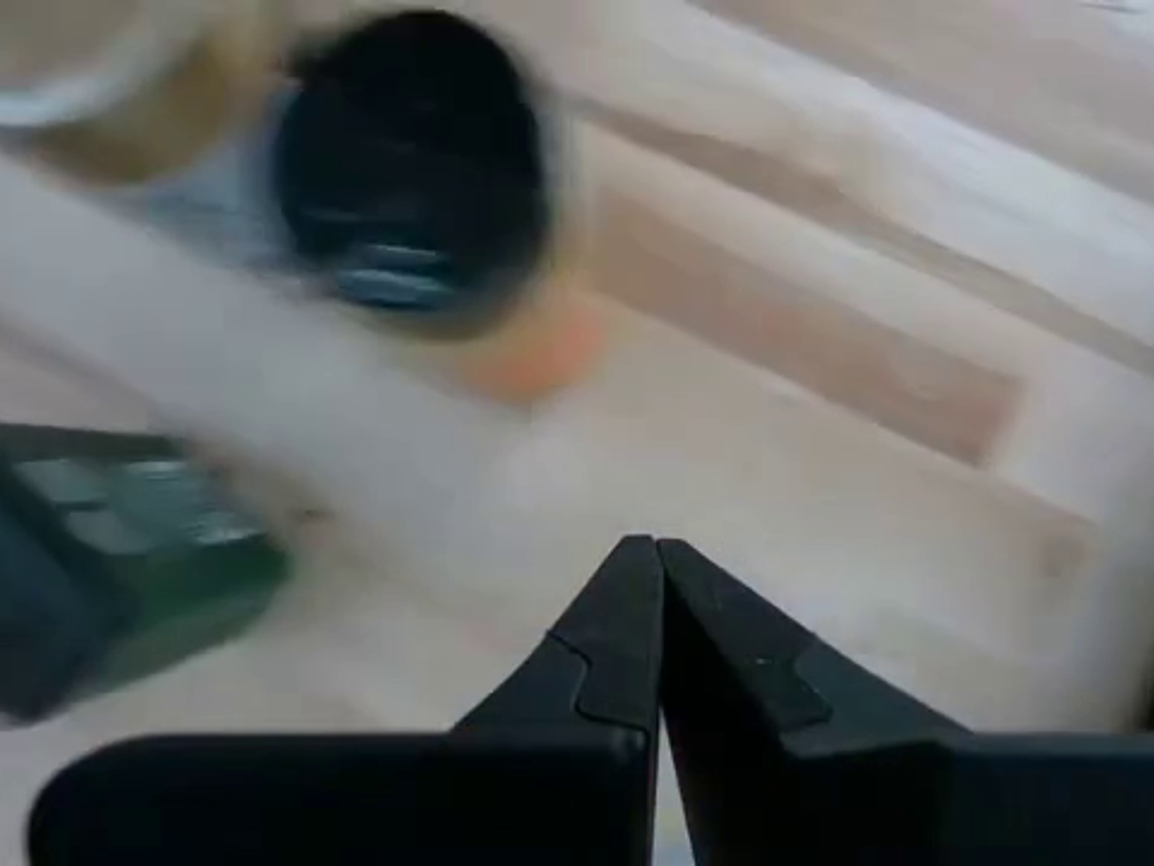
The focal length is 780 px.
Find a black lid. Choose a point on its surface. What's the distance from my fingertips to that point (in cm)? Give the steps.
Where the fingertips would meet: at (662, 570), depth ~ 10.9 cm
Black lid: at (407, 152), depth ~ 11.1 cm
Forward = object depth - fingertip depth = 11.1 - 10.9 = 0.2 cm
Right of the fingertips ~ -3.6 cm
Down from the fingertips ~ -5.9 cm
Straight-line distance = sqrt(forward**2 + right**2 + down**2) = sqrt(0.2**2 + (-3.6)**2 + (-5.9)**2) = 6.9 cm
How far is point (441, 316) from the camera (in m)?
0.117
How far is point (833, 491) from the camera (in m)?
0.217
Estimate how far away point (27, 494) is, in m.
0.148
